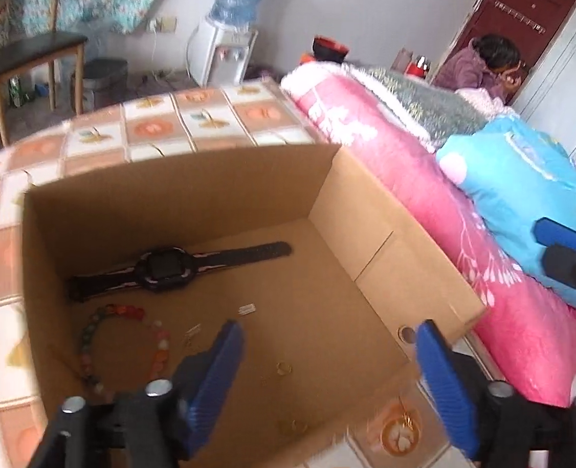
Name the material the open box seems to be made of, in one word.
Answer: Cardboard
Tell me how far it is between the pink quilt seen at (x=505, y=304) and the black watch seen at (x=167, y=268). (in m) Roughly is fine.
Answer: 0.42 m
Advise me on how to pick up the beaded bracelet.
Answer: Grip it gently and lift it slowly without pulling hard, so the string holding the beads doesn't snap.
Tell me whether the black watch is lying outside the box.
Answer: No, the black watch is lying inside the box.
